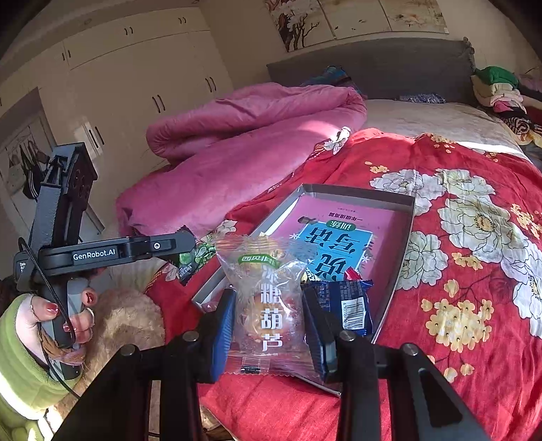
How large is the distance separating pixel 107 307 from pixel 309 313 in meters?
0.323

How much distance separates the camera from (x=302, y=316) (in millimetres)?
97

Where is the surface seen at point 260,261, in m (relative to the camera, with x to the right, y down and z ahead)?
(-0.005, 0.021, 0.108)

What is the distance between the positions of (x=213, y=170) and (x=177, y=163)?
0.522 metres

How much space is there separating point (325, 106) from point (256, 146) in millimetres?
445

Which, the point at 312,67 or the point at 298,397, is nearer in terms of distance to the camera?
the point at 298,397

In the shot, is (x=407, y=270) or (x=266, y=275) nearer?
(x=266, y=275)

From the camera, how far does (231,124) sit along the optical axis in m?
0.765

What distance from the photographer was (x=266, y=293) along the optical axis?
95 mm

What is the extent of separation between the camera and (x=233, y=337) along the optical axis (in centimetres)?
9.9

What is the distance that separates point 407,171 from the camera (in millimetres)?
411

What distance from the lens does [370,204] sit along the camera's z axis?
1.137 feet

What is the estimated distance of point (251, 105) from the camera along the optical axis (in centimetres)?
75.7

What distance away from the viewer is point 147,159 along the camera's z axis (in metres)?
1.938

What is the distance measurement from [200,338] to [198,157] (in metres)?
0.600

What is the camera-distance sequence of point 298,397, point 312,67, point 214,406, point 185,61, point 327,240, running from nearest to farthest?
point 298,397 → point 214,406 → point 327,240 → point 312,67 → point 185,61

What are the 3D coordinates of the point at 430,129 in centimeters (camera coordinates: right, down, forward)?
(63.4, -38.0, 63.8)

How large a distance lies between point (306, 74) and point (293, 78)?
16.4 centimetres

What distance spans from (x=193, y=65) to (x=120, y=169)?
5.135 ft

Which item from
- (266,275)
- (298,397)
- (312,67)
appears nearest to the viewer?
(266,275)

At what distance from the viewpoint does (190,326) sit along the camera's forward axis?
0.264m

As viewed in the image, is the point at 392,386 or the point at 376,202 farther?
the point at 376,202

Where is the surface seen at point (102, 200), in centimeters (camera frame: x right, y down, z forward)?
(-162.6, -23.8, 163.2)
